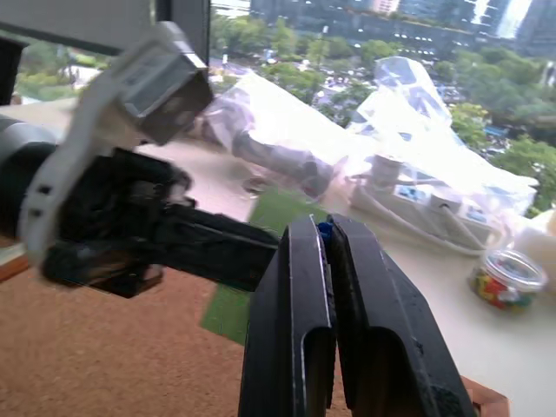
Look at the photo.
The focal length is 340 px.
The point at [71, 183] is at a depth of 13 centimeters.
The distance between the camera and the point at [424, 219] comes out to 43 centimeters.
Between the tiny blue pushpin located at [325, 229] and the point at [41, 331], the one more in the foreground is the tiny blue pushpin located at [325, 229].
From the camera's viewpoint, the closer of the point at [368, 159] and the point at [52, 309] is the point at [52, 309].
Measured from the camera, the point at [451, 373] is 5 centimeters away.
